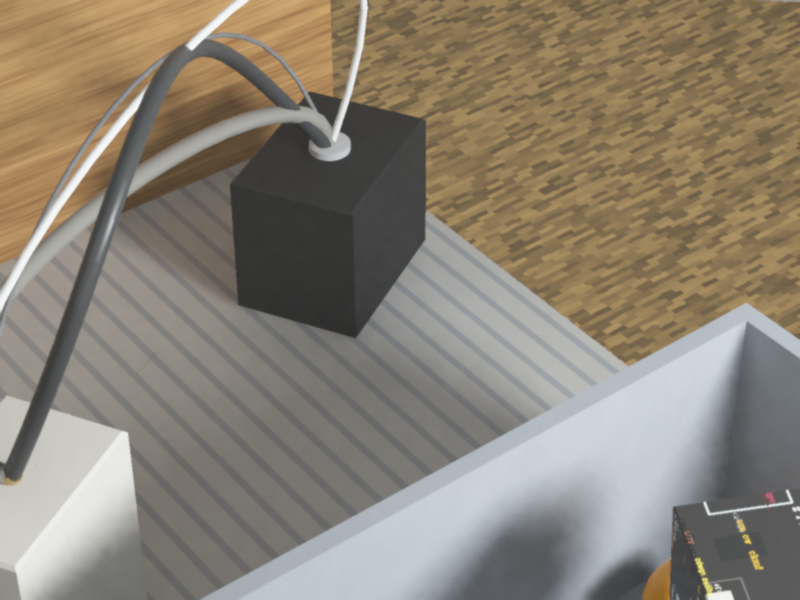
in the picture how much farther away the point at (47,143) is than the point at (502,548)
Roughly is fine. about 32 cm
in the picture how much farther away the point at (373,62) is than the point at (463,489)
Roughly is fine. about 231 cm
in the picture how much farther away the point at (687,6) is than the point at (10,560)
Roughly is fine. about 246 cm
